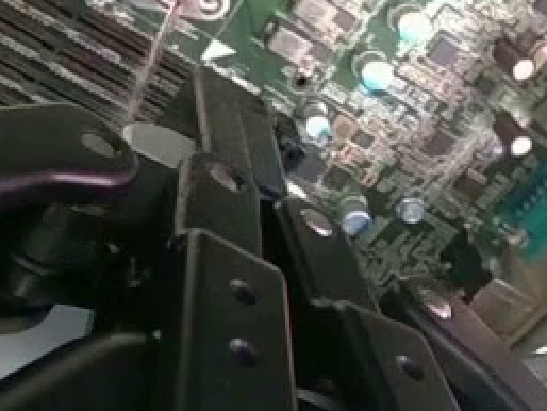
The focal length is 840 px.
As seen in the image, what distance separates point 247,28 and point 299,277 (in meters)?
0.118

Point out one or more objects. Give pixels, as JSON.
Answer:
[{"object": "thin wire socket lever", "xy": [154, 52]}]

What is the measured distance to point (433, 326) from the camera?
0.117m

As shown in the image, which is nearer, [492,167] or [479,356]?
[479,356]

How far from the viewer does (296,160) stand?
0.219 meters

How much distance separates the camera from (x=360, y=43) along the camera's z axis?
223 mm

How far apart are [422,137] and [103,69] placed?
9.0 cm

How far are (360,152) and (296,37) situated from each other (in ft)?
0.142

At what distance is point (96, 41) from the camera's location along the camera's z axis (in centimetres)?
21.2

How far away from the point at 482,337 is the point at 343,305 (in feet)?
0.085

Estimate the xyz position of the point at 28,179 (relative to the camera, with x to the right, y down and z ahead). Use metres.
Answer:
(-0.029, -0.003, 0.096)

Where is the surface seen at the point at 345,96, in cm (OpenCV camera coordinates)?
(1.9, -2.9, 23.1)

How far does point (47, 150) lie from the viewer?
0.334ft

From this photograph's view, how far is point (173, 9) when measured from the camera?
0.210 metres

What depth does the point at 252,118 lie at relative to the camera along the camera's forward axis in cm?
15.1

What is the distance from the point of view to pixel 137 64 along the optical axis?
0.217 m
